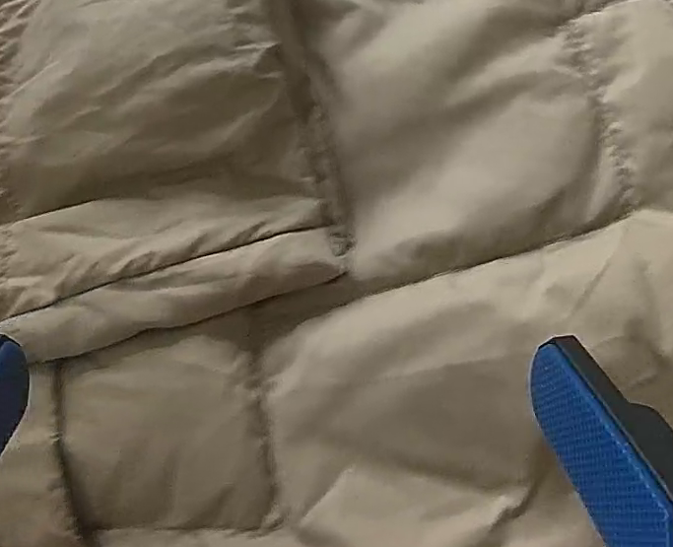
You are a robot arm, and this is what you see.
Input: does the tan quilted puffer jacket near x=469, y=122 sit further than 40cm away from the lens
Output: No
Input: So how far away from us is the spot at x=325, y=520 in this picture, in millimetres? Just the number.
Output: 141
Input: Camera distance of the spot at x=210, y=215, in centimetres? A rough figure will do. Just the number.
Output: 16
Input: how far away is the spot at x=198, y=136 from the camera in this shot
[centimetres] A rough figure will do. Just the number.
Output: 16
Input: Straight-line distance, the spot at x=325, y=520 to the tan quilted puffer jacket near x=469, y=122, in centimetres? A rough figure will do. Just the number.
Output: 11
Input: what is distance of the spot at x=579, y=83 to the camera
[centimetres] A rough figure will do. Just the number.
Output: 15
